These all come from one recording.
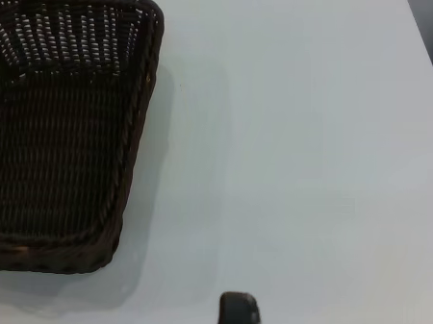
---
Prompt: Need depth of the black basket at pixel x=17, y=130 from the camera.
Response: Roughly 582 millimetres from the viewpoint.

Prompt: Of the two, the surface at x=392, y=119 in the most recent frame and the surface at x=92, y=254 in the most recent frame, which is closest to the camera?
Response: The surface at x=92, y=254 in the most recent frame, I think.

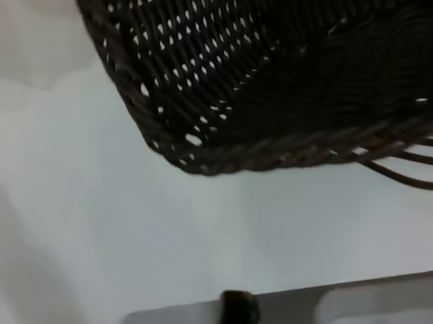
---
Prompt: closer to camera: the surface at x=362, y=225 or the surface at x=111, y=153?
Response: The surface at x=362, y=225 is in front.

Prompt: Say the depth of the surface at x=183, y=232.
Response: I'd estimate 470 millimetres.

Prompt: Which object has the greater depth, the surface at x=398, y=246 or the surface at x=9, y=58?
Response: The surface at x=9, y=58, by depth.

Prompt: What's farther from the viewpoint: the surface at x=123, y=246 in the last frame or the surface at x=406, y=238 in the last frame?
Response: The surface at x=123, y=246 in the last frame, it's more distant.

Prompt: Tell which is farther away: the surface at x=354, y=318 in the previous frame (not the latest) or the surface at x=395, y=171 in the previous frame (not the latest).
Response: The surface at x=395, y=171 in the previous frame (not the latest) lies farther out.

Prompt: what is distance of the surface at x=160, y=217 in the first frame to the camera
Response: 531 millimetres, roughly.

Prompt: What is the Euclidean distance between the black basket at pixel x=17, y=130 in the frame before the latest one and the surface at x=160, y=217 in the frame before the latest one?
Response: It's about 179 millimetres.

